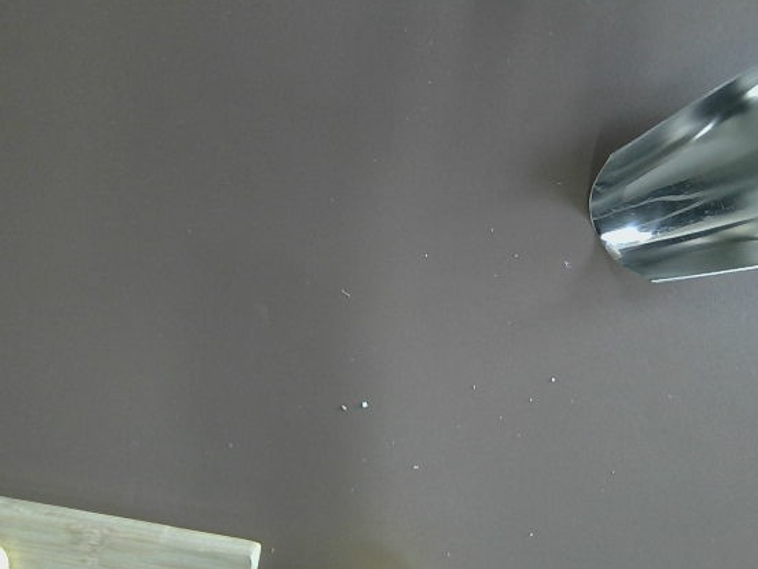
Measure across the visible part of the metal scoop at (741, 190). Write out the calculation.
Physical size ≈ 9.2 cm
Opposite edges: (724, 84), (755, 269)
Size in pixels = √((755 − 724)² + (269 − 84)²) = 188 px
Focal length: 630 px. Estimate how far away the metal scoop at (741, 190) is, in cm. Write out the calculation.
Depth = focal length × physical size ÷ size in pixels = 630 × 9.2 ÷ 188 = 30.8 cm
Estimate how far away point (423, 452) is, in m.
0.343
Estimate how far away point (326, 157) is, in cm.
33.0
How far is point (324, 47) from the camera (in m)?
0.327
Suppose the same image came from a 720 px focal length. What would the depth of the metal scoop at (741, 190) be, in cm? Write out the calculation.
Depth = focal length × physical size ÷ size in pixels = 720 × 9.2 ÷ 188 = 35.2 cm
